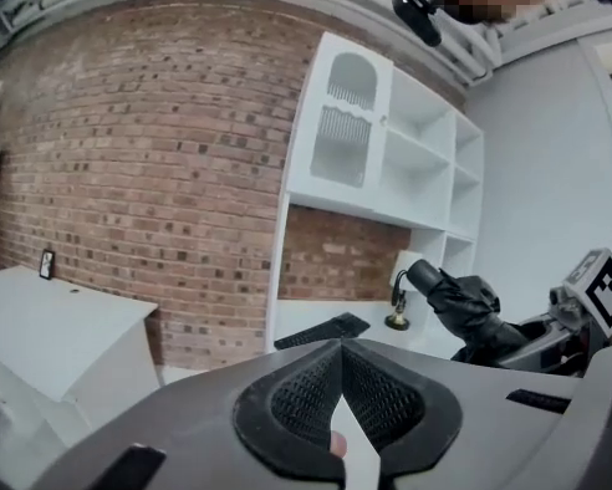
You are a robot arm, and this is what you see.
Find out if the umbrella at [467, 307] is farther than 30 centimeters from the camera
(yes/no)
no
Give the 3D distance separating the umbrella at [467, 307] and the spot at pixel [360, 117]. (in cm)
64.0 centimeters
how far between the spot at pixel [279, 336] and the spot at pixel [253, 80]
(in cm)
112.4 centimeters
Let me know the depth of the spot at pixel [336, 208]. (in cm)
73.4 centimeters
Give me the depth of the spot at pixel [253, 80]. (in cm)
73.6 centimeters
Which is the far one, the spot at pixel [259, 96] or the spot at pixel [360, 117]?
the spot at pixel [259, 96]
